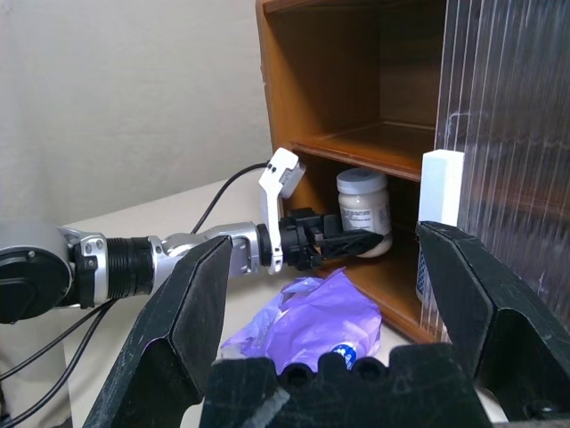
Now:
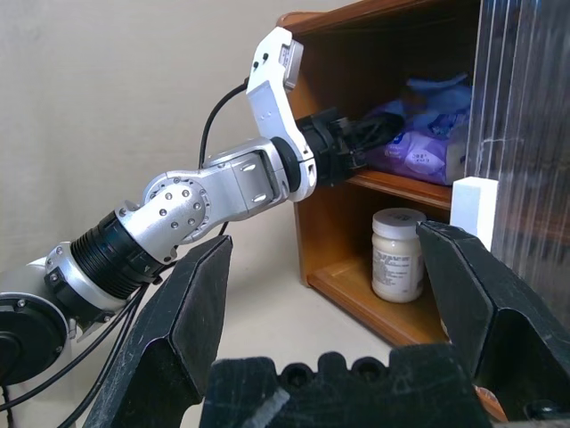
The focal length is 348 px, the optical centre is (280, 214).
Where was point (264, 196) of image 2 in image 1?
moved
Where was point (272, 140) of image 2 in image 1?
moved
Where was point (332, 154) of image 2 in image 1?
moved
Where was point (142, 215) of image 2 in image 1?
moved
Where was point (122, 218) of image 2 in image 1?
moved
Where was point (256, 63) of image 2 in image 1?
moved
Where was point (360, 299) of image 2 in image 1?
hidden
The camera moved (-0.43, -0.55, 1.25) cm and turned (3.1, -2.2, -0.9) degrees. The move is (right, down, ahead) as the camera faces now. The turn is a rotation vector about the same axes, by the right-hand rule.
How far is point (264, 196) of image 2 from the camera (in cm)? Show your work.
Match in image 1: it moved, so can't triangulate
Estimated depth ≈ 28.2 cm
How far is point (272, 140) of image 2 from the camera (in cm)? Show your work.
Match in image 1: it moved, so can't triangulate
Estimated depth ≈ 28.6 cm
